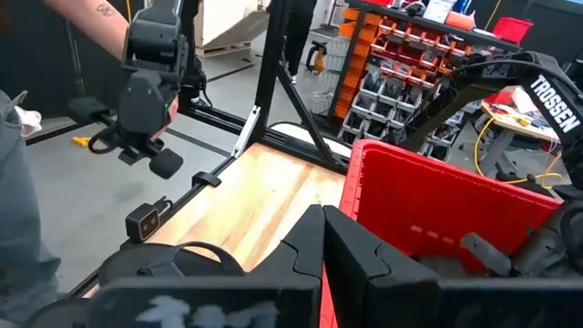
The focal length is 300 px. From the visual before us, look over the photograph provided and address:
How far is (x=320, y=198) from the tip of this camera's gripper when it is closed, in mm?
590

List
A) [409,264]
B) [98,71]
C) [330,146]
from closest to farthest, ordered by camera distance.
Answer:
[409,264]
[330,146]
[98,71]

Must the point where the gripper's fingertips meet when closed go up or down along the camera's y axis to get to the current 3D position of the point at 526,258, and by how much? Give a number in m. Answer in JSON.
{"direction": "down", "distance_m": 0.097}

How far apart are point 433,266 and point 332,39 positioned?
2424 millimetres

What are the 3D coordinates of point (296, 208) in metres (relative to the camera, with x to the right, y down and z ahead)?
(0.008, 0.092, 0.644)

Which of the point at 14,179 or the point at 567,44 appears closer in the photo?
the point at 14,179

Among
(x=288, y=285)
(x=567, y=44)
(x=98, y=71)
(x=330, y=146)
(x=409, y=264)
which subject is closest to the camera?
(x=288, y=285)

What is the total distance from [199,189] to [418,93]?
2.016 metres

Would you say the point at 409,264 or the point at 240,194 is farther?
the point at 240,194

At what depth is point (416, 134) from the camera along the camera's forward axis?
2.136 ft

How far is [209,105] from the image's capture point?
2.927 ft

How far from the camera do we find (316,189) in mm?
718

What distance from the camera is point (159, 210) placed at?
510mm

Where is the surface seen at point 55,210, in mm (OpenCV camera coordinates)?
(-1156, 214, 1418)

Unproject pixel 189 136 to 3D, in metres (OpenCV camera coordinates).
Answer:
(-0.786, -0.227, 2.250)

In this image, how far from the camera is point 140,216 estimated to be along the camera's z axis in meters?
0.468

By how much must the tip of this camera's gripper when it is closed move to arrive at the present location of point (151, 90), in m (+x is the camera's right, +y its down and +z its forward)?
(-0.185, -0.111, 0.253)

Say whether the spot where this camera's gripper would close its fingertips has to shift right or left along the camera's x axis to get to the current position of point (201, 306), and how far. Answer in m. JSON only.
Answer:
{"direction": "left", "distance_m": 0.022}

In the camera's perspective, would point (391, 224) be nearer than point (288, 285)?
No

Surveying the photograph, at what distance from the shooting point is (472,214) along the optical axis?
528mm

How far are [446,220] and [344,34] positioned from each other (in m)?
2.279

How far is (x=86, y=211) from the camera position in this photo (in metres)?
1.447

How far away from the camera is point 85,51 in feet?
6.402

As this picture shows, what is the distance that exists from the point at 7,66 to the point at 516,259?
7.983 feet

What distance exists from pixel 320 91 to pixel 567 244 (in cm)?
284.5

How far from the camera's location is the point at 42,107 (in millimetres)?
1903

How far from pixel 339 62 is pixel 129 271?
249.9 cm
